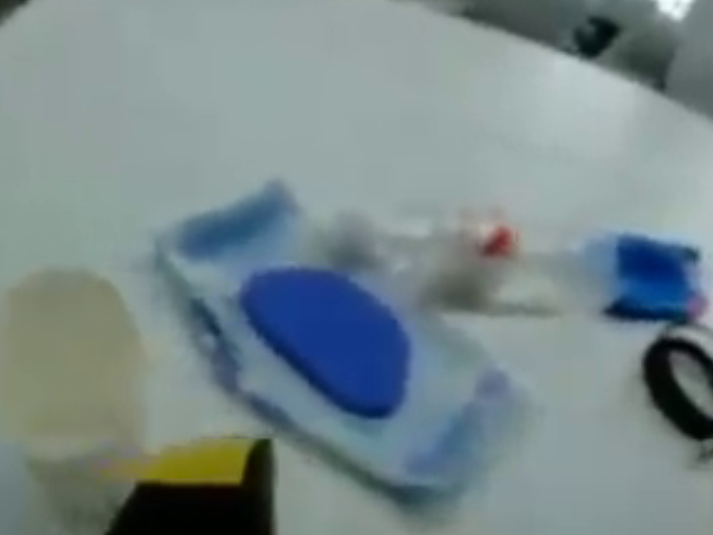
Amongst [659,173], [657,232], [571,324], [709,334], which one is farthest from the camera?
[659,173]

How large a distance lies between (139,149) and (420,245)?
231 millimetres

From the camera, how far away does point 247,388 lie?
254mm

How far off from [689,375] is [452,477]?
0.795 feet

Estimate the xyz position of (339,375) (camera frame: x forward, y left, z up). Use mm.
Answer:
(269, 10, -56)

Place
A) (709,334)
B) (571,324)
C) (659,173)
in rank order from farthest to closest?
(659,173) > (709,334) > (571,324)

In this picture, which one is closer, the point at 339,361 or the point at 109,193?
the point at 339,361

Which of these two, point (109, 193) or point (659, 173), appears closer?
point (109, 193)

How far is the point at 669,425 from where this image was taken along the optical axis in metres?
0.308

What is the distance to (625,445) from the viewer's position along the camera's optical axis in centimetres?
28.8

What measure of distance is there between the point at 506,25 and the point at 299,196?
7.097 ft

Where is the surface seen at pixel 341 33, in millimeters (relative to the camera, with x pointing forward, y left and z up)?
(713, 35, 336)

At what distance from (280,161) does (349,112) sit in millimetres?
136

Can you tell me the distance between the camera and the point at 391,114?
0.551m

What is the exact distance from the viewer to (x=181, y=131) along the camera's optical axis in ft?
1.353

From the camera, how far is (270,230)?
33.1 centimetres

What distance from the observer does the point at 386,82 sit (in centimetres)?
62.0

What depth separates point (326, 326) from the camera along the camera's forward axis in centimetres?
29.1

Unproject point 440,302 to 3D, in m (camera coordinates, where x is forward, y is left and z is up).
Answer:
(0.341, -0.055, -0.023)

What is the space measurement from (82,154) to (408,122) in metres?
0.339

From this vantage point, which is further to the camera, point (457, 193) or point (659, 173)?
point (659, 173)

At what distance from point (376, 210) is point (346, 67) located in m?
0.290

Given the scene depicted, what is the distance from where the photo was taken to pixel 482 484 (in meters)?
0.251
